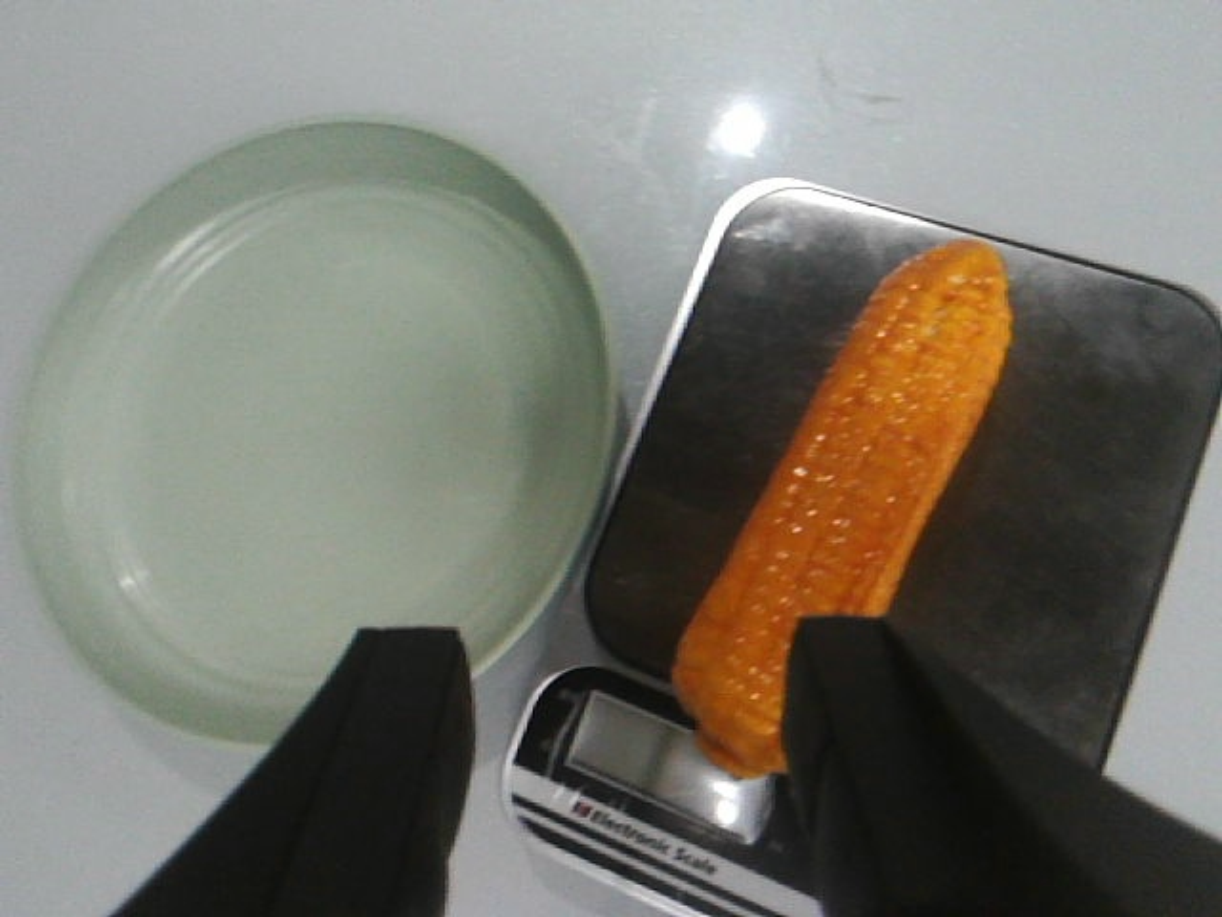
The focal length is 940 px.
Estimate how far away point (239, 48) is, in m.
0.360
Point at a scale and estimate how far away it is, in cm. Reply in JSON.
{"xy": [1037, 568], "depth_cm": 24.1}
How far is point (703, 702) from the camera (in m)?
0.215
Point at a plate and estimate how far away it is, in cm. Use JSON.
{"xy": [319, 402], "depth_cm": 31.6}
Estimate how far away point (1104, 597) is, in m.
0.237
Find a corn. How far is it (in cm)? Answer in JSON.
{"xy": [825, 543], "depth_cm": 21.4}
